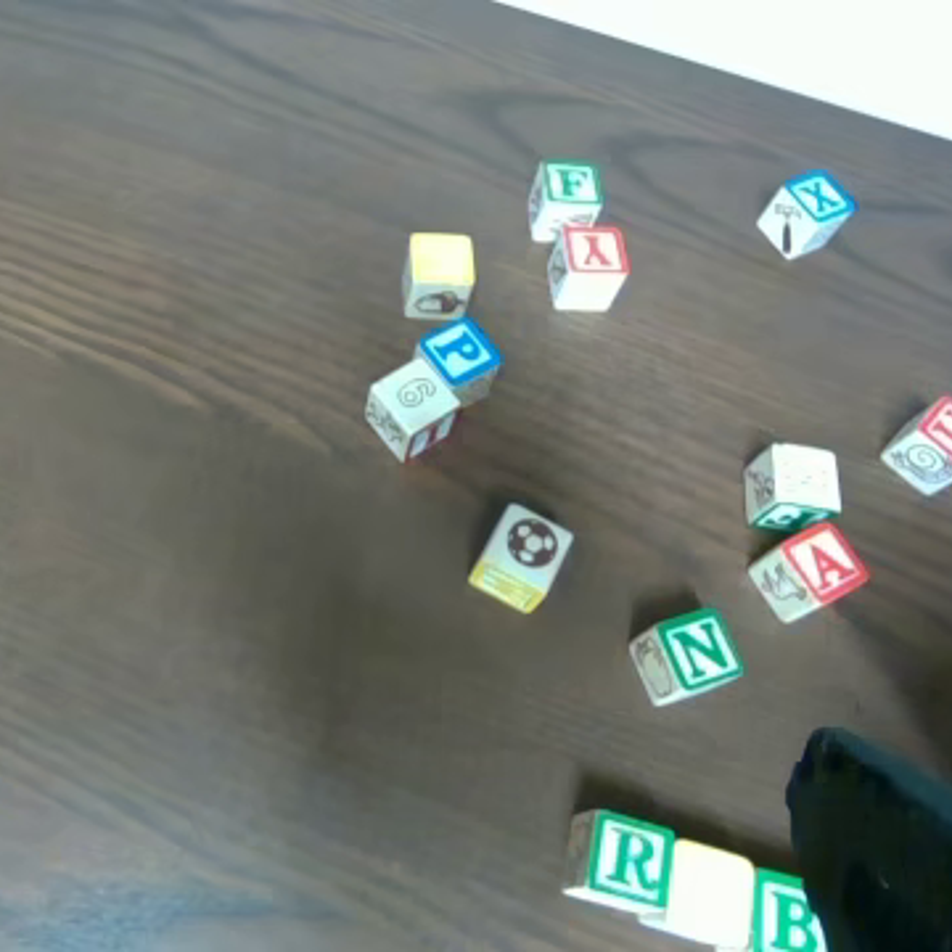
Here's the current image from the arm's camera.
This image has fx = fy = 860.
If a detector's box slid from the pale wooden cube @ (530,543) onto the plain-sided block @ (789,474) by mistake, did it slide right or left?
right
If the pale wooden cube @ (530,543) were turned to face toward the plain-sided block @ (789,474), which way would it face in the image, right or left?
right
